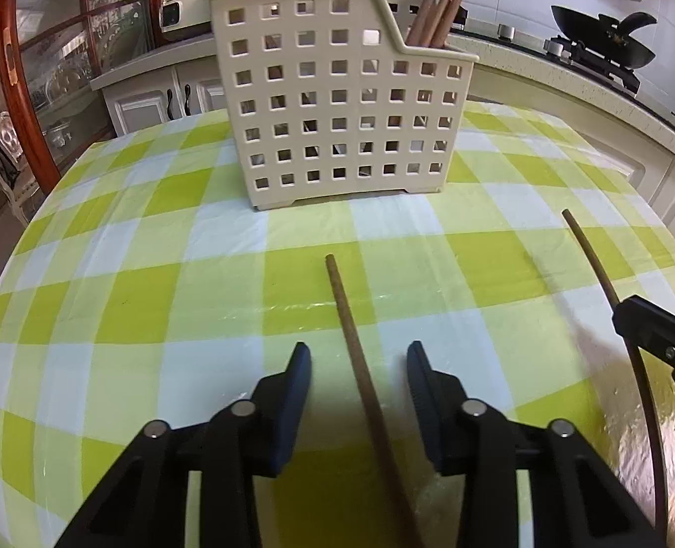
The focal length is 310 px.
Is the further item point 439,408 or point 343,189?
point 343,189

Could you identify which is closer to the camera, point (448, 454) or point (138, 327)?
point (448, 454)

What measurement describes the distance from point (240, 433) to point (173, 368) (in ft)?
0.285

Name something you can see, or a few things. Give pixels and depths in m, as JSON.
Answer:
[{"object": "brown chopstick", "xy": [355, 341], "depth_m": 0.142}, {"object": "checked tablecloth", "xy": [128, 297], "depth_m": 0.163}, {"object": "cream perforated utensil basket", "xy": [340, 109], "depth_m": 0.155}]

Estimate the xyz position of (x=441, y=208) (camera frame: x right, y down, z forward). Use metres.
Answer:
(0.074, -0.047, 0.205)

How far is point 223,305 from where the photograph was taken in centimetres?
15.8

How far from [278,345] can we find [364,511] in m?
0.086

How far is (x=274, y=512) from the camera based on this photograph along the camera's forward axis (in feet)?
0.307

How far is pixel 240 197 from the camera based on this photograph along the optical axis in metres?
0.218

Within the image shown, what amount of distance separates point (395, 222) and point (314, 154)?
0.068m

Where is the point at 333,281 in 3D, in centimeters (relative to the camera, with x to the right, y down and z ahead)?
(-0.2, 0.4, 16.4)

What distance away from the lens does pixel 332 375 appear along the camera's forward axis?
0.133 m

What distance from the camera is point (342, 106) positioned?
154 millimetres

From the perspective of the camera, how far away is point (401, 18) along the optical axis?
0.165 m

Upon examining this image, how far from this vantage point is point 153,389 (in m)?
0.127

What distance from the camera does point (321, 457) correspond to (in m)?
0.109

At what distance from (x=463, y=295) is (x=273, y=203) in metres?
0.135

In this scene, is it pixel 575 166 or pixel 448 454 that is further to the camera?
pixel 575 166
